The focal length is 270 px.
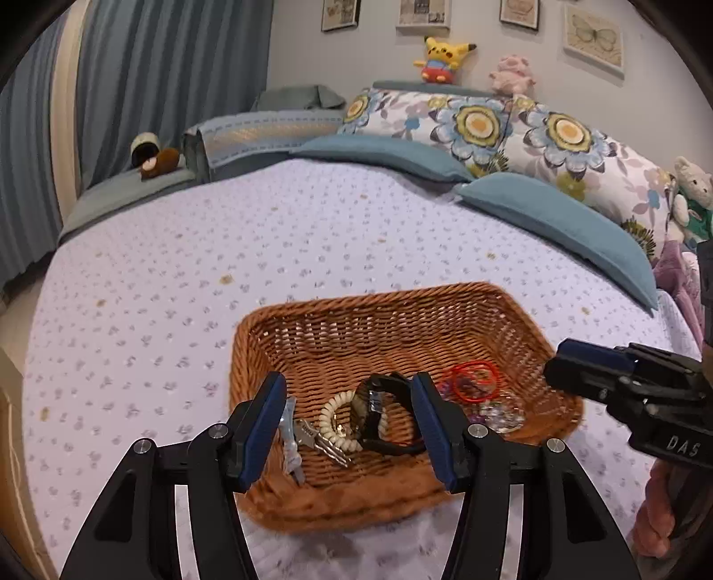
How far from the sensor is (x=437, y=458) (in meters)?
0.072

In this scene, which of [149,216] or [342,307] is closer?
[342,307]

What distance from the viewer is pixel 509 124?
675 mm

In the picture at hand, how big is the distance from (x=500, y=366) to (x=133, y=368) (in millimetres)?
408

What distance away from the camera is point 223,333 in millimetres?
294

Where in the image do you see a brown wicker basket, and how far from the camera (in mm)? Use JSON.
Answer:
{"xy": [379, 300], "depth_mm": 265}

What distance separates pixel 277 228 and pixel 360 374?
356 millimetres

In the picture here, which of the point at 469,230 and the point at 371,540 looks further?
the point at 469,230

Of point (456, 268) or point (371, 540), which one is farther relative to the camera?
point (456, 268)

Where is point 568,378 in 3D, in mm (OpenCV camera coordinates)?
(119, 40, 112)

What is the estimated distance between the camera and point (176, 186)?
91.6 cm

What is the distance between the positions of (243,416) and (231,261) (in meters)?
0.383

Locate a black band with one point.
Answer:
(389, 387)

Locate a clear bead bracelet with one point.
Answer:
(503,412)

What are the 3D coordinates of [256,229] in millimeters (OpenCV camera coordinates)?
(-182, -147, 499)

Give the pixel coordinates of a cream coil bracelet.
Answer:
[332, 412]

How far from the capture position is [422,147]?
73.3 cm

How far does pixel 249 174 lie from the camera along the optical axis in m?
0.838

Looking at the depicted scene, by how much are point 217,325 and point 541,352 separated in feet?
1.178

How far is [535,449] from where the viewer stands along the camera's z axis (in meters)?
0.063

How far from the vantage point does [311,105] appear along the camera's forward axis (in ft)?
4.426
